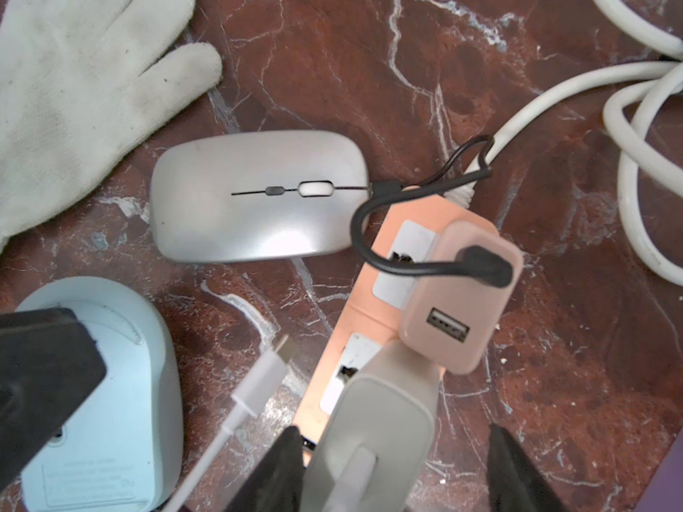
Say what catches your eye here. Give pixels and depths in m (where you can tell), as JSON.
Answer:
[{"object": "thin black cable", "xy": [356, 235]}, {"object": "pink cube charger", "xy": [465, 294], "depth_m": 0.104}, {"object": "red-brown marble tabletop", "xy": [588, 327], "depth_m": 0.164}, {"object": "white knitted glove", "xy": [23, 85], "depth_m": 0.217}, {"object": "white charger", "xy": [375, 413], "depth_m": 0.092}]

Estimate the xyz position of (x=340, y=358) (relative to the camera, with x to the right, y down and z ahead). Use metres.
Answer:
(0.001, 0.040, 0.158)

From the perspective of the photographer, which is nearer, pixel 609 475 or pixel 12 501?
pixel 609 475

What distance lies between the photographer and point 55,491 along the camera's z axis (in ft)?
0.585

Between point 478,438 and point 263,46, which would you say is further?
point 263,46

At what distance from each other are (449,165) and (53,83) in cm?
21.5

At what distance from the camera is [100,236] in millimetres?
216

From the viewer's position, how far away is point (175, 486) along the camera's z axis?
7.92 inches

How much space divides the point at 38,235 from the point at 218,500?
16.3 cm

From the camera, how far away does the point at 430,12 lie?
0.180 m

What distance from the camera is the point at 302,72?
7.64 inches

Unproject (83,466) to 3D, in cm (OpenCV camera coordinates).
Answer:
(-10.6, 8.1, 17.6)

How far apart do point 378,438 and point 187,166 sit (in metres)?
0.143

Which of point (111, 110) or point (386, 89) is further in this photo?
point (111, 110)

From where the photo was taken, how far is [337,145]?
16.7cm

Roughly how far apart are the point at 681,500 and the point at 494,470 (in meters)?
0.129

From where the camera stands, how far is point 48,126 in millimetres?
213

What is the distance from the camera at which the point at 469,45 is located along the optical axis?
0.577ft
